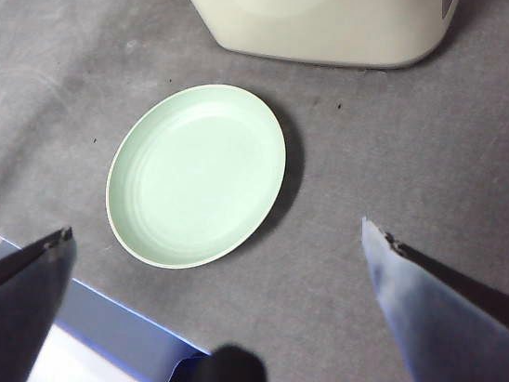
Q1. Camera distance of the plate, in centimetres? Just the number.
A1. 43.0

Q2. Give me the width of the plate, please. Measure in centimetres. Just the number.
A2. 19.5

